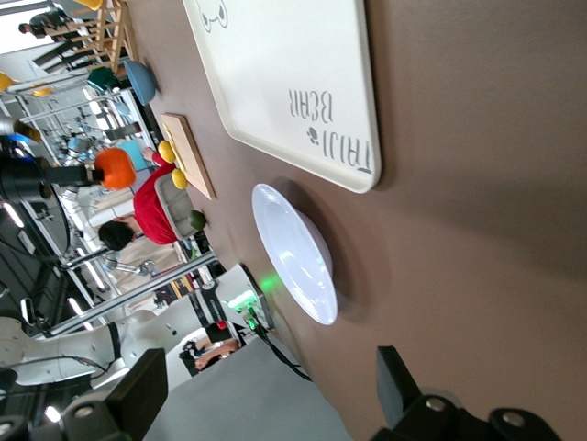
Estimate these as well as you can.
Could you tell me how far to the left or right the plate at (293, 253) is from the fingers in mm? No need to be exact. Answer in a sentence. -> Measured left/right from the fingertips, the plate at (293, 253) sits 12 mm to the right.
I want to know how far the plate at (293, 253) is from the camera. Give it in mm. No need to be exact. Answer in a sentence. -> The z-distance from the camera to the plate at (293, 253) is 560 mm.
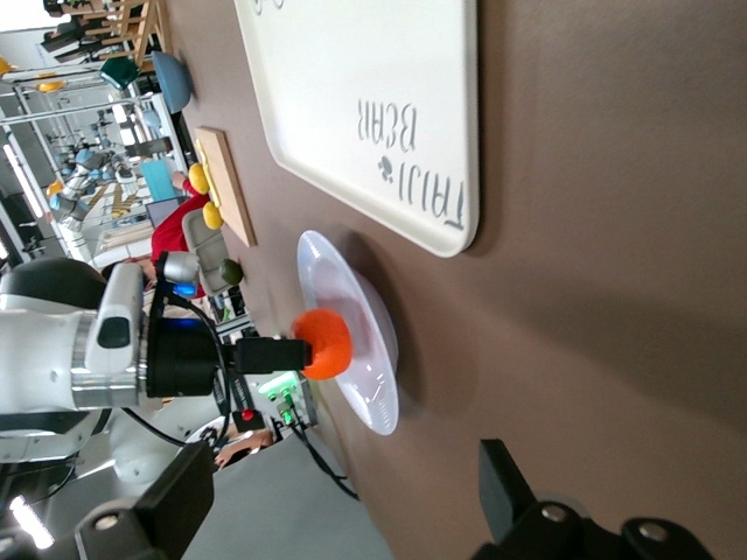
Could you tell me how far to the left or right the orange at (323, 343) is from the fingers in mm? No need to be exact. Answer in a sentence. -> Measured left/right from the fingertips, the orange at (323, 343) sits 40 mm to the left.
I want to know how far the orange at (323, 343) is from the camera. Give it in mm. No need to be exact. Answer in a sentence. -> The z-distance from the camera to the orange at (323, 343) is 459 mm.
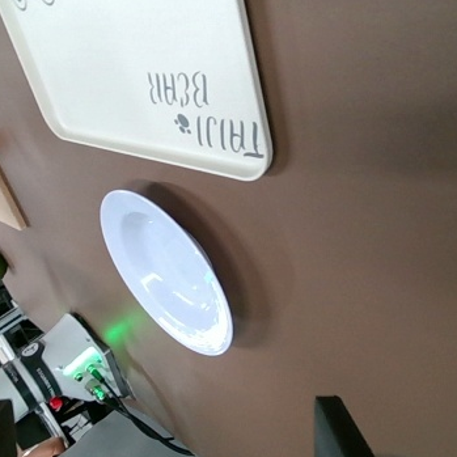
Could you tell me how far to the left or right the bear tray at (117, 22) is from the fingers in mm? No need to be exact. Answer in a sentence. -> Measured left/right from the fingertips, the bear tray at (117, 22) sits 59 mm to the left.
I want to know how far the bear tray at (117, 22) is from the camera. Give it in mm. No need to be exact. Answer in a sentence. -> The z-distance from the camera to the bear tray at (117, 22) is 445 mm.
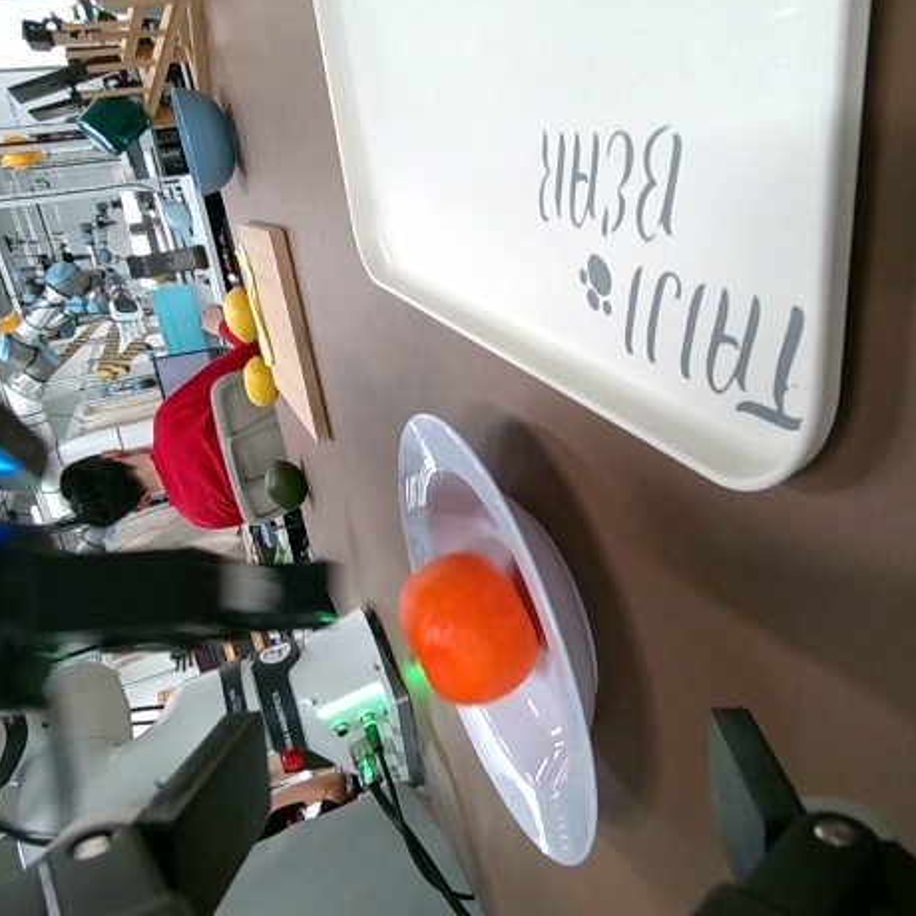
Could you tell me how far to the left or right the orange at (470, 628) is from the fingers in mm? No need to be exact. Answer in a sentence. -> Measured left/right from the fingertips, the orange at (470, 628) sits 19 mm to the left.
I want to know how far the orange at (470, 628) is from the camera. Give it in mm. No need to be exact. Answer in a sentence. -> The z-distance from the camera to the orange at (470, 628) is 349 mm.
